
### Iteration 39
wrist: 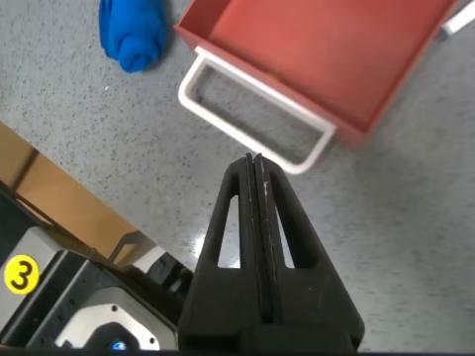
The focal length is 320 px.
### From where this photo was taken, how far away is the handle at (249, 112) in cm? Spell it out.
Thirty-four centimetres.

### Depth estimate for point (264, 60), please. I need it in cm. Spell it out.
Thirty-four centimetres.

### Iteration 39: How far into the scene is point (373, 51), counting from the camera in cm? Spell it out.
Thirty-two centimetres.


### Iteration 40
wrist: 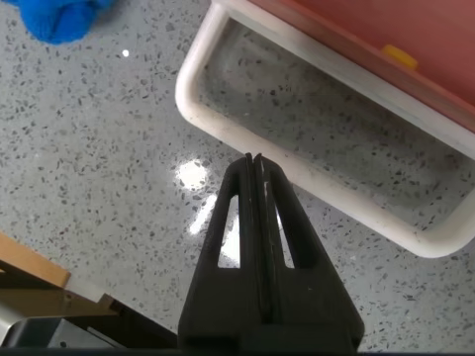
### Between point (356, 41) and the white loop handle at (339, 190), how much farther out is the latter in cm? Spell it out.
Three centimetres.

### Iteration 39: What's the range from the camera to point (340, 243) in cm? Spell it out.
Thirty-one centimetres.

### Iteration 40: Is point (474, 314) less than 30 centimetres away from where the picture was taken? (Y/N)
Y.


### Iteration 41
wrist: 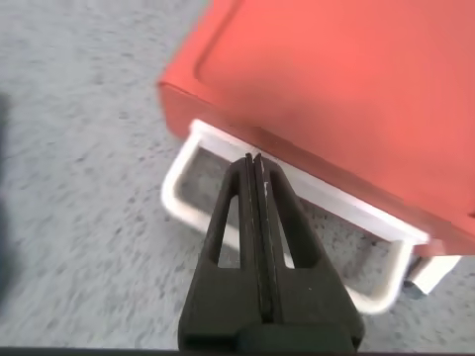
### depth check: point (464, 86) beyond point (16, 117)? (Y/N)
N.

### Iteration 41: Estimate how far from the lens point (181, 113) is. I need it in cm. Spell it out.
Nineteen centimetres.

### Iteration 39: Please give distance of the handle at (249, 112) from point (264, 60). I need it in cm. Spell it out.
Six centimetres.

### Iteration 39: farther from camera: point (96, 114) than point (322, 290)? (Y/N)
Y.

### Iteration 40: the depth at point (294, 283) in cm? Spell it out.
Seven centimetres.

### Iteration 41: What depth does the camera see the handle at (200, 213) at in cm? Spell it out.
Eighteen centimetres.

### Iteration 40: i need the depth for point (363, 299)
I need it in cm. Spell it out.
Twenty centimetres.

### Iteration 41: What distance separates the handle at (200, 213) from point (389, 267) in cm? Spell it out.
Twelve centimetres.

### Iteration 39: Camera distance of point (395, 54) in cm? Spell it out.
Thirty-two centimetres.

